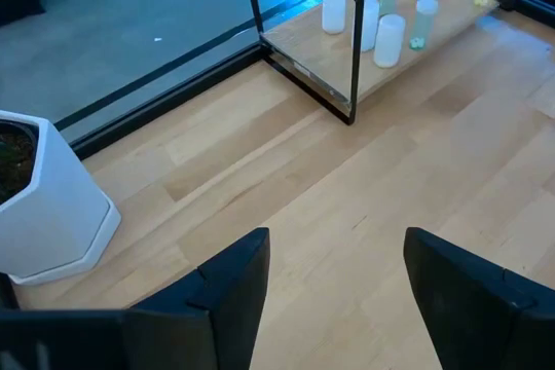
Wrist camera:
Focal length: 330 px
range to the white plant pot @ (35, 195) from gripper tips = 11.2in
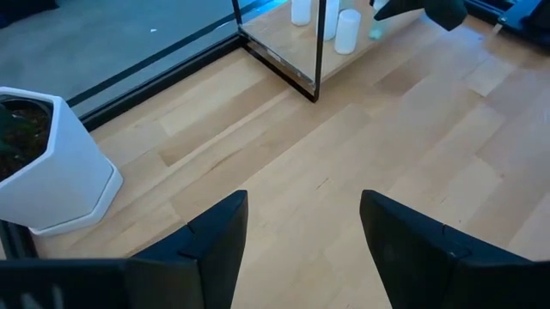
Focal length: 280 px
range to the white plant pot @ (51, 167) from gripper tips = 11.4in
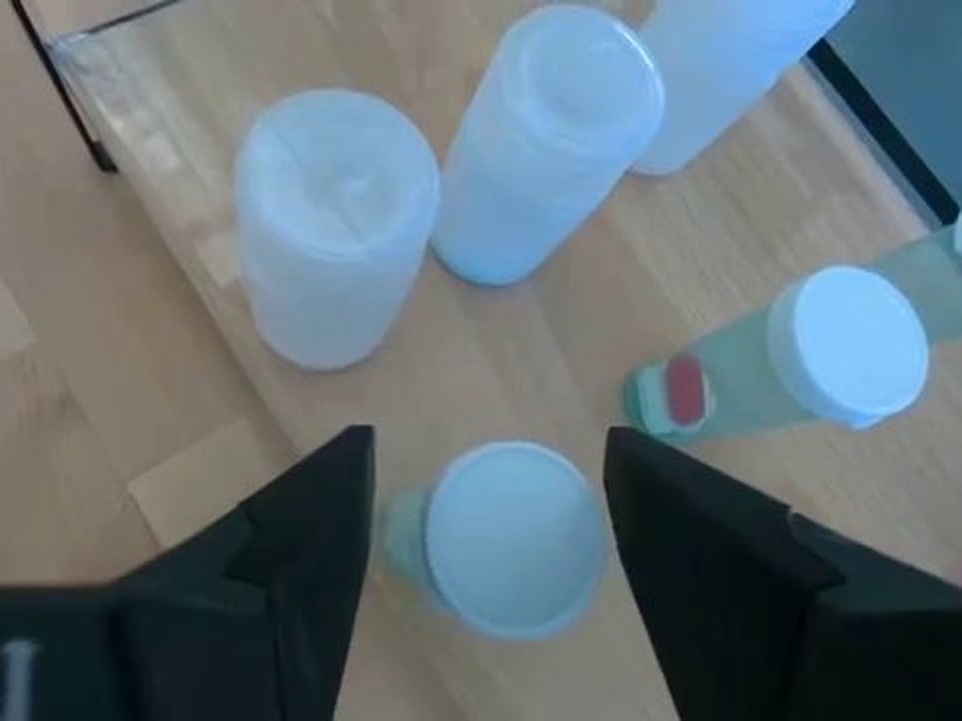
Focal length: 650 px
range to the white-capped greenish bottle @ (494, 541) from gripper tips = 0.9in
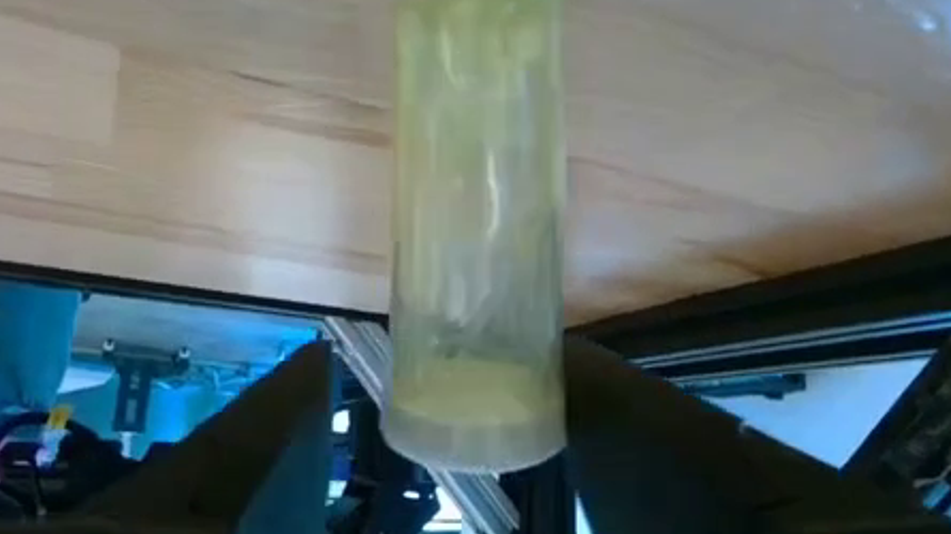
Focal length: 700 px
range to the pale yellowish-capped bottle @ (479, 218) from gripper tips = 1.1in
